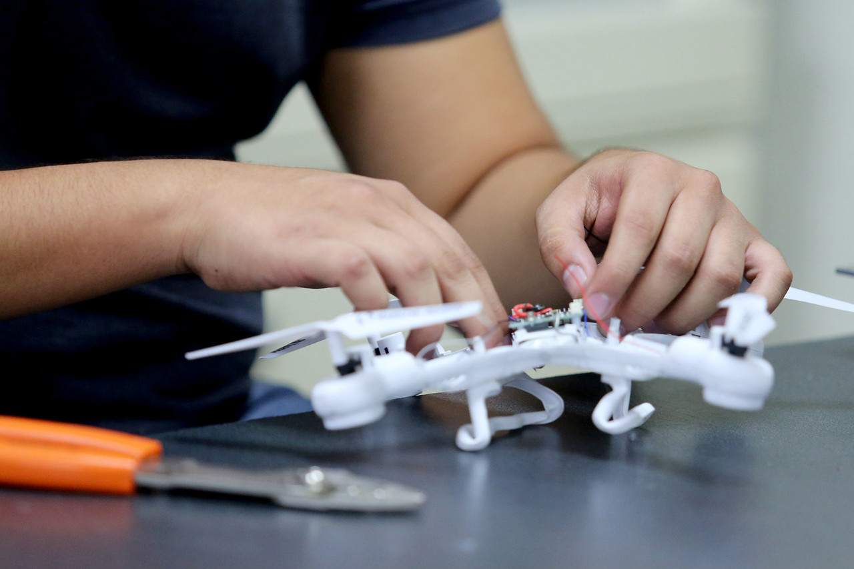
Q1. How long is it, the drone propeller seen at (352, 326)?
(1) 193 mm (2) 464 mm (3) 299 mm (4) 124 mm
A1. (4) 124 mm

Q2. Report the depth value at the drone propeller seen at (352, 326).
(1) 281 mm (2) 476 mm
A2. (2) 476 mm

